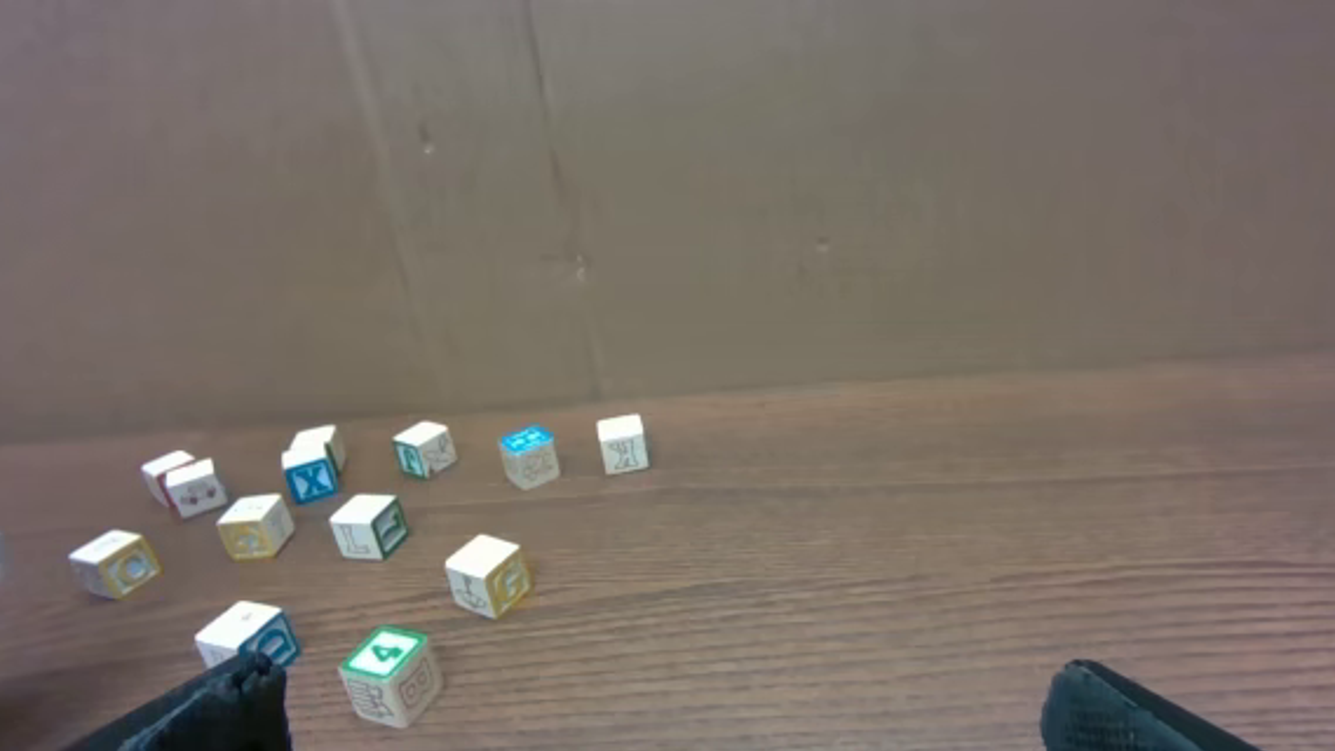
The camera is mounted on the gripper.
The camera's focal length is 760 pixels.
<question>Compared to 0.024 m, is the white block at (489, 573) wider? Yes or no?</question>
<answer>yes</answer>
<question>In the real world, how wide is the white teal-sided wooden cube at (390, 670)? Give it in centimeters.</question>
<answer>approx. 4.6 cm</answer>
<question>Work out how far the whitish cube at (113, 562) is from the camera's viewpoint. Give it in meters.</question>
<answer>approx. 0.464 m</answer>
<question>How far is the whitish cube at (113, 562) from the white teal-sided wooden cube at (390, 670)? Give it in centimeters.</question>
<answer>approx. 25.7 cm</answer>
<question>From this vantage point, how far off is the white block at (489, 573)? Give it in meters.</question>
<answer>approx. 0.395 m</answer>
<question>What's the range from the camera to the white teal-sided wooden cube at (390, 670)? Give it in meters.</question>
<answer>approx. 0.335 m</answer>
